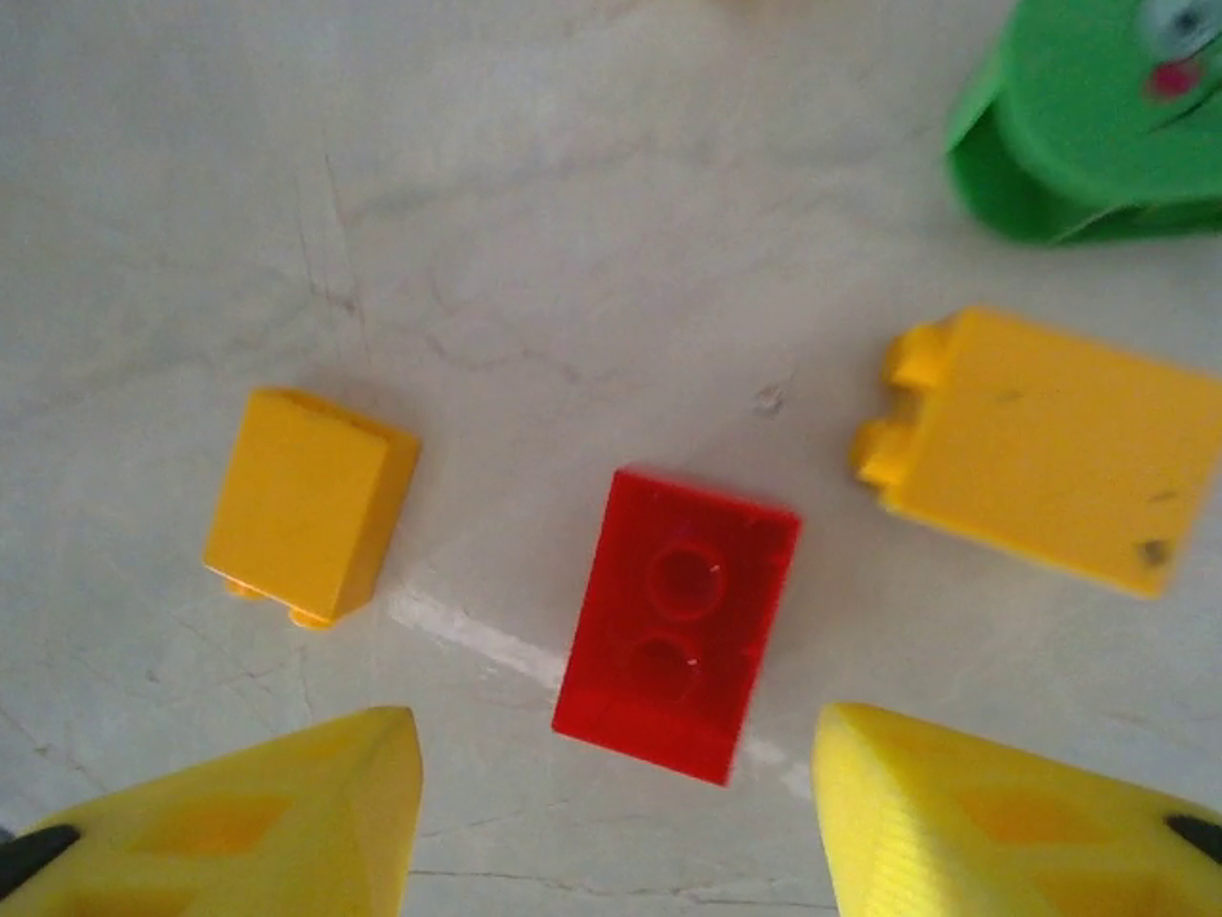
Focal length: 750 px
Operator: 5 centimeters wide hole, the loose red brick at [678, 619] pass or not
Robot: yes
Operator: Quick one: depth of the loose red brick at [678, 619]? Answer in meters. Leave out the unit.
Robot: 0.127
